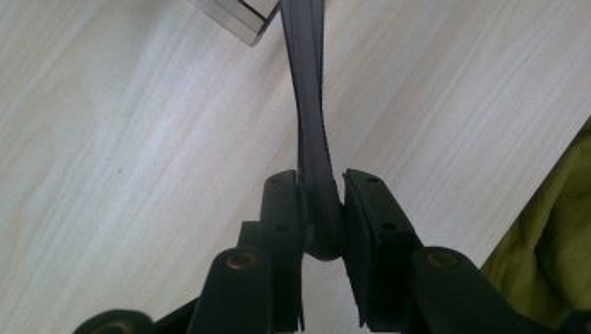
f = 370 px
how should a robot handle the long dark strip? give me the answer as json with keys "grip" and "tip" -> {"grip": "pinch it across its narrow sides", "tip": "move slowly so the far end doesn't knock into anything"}
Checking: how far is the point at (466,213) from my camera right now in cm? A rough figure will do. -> about 23 cm
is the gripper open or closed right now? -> it's mostly closed, with the fingers brought in around a dark strip.
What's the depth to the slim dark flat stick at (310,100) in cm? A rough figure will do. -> about 9 cm
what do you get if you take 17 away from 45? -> 45 minus 17 is 28.
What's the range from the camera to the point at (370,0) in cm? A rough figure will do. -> about 20 cm
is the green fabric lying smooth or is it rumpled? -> it's rumpled, with visible folds.
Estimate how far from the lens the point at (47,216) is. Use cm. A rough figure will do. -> about 19 cm
